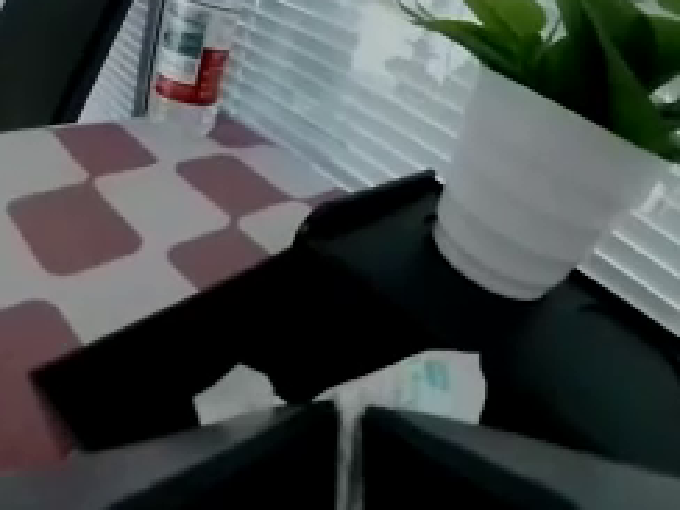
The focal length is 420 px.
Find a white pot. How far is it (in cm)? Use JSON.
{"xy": [542, 182], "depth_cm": 17.4}
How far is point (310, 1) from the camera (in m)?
0.458
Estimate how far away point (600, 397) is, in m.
0.170
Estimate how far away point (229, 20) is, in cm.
35.6
